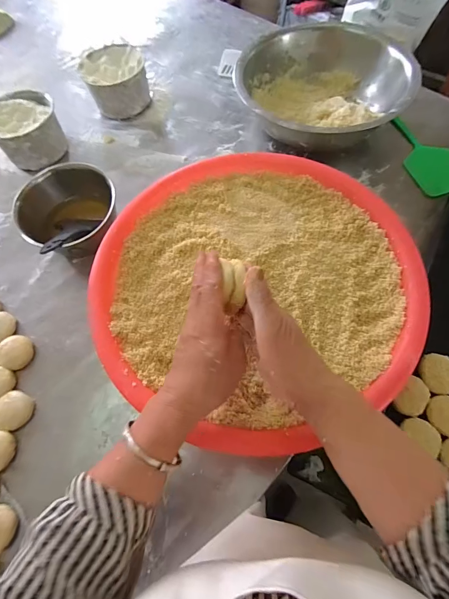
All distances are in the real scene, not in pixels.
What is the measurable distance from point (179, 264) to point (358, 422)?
306 mm

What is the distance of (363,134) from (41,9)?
40.92 inches

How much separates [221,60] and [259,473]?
3.099 ft

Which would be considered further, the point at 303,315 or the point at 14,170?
the point at 14,170

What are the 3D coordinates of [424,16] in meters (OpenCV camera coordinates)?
(0.831, -1.176, 1.366)

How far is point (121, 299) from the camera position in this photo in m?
0.455

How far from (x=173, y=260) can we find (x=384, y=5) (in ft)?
5.378

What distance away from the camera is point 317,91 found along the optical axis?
761mm

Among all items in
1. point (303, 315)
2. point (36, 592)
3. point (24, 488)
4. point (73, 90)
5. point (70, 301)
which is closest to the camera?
point (36, 592)

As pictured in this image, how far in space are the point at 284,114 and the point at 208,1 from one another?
54.5 cm

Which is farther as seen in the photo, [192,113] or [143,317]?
[192,113]

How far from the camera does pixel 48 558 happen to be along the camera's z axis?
259 millimetres

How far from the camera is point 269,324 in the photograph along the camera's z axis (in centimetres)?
28.6

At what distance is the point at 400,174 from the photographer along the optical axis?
26.31 inches

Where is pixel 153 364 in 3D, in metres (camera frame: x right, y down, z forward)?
(-0.089, 0.081, 0.412)

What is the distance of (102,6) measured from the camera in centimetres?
106.6

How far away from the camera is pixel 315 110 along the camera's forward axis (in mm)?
708

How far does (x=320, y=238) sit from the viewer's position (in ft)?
1.575

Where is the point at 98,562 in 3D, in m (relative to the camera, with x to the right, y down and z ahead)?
(-0.102, 0.213, 0.265)

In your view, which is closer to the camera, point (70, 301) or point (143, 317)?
point (143, 317)

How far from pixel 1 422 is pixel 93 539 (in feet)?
1.087

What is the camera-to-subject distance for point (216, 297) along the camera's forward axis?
328 mm

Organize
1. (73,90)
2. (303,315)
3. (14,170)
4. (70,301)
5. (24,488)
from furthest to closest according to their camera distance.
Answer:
1. (73,90)
2. (14,170)
3. (70,301)
4. (24,488)
5. (303,315)
